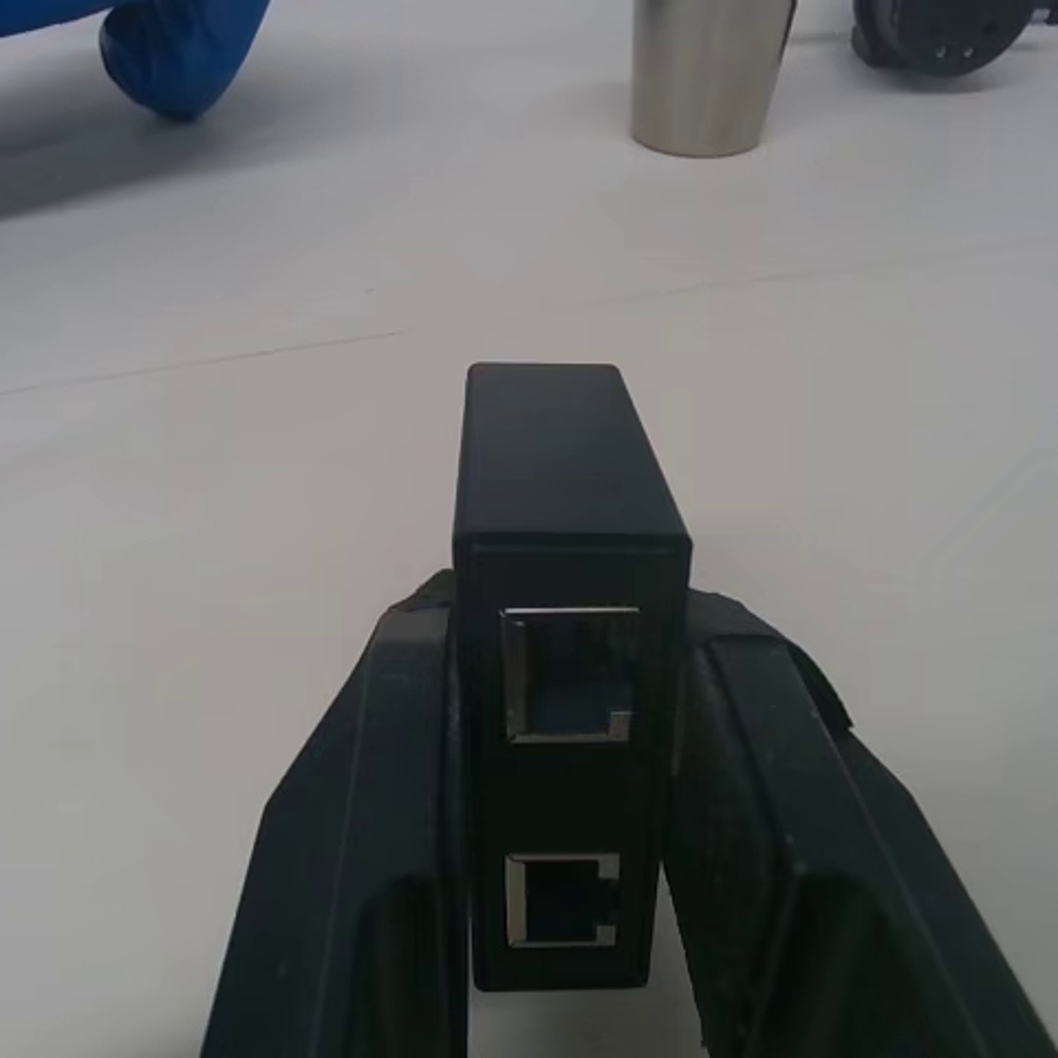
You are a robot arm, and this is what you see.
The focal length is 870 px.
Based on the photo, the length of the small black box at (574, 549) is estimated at 2.8 inches.
